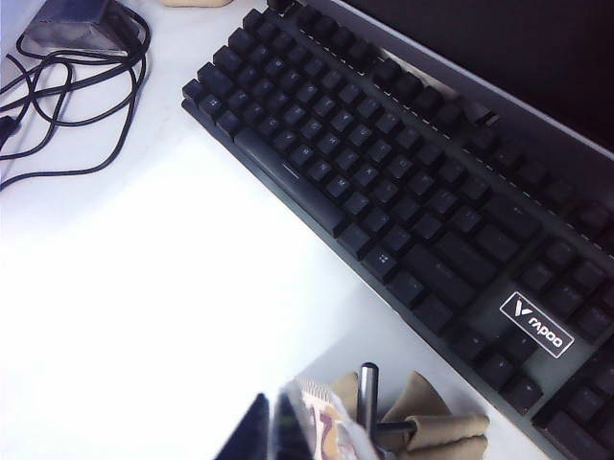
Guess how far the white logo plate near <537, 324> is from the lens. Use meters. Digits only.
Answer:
0.261
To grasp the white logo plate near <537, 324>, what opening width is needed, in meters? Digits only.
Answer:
0.016
